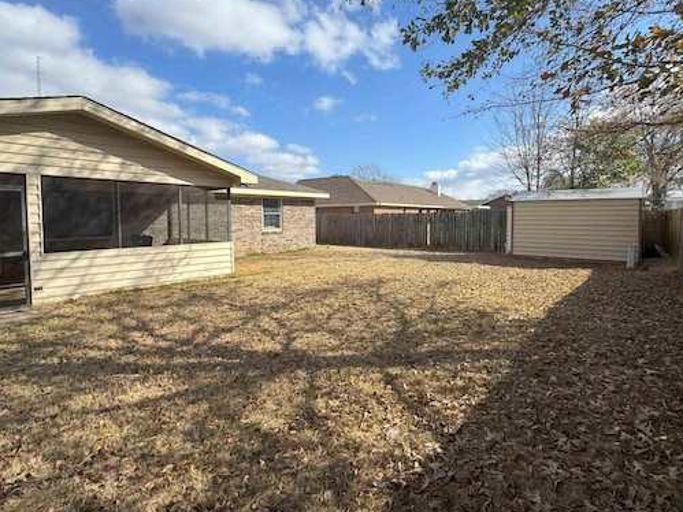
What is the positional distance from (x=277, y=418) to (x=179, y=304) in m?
4.68

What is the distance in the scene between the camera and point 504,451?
9.19 feet

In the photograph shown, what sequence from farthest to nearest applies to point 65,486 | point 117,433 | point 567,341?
point 567,341 → point 117,433 → point 65,486

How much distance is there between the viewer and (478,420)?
3204 millimetres

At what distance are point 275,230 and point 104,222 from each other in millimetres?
6447

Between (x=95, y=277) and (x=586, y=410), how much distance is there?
334 inches

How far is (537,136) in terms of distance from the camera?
22229 millimetres

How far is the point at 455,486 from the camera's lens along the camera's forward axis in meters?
2.50

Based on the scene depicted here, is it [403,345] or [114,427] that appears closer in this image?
[114,427]

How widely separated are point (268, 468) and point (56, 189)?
9818 mm

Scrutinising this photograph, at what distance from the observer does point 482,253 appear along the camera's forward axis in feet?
51.5

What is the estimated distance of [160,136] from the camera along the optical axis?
8.57m

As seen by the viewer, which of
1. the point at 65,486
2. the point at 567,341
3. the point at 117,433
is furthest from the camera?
the point at 567,341

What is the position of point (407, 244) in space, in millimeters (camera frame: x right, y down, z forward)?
(3182, -581, 19253)

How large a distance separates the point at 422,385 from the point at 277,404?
1327 mm

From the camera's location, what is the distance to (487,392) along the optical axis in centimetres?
367

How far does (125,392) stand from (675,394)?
15.9ft

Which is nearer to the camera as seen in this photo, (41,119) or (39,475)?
(39,475)

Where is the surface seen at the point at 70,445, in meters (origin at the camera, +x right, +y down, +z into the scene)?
(-1.91, 1.33, 3.16)

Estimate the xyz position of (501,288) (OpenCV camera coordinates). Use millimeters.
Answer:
(3349, 657, 8336)

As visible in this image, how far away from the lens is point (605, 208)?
11.7 metres

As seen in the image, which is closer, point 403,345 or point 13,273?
point 403,345

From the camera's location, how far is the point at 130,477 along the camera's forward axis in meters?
2.77
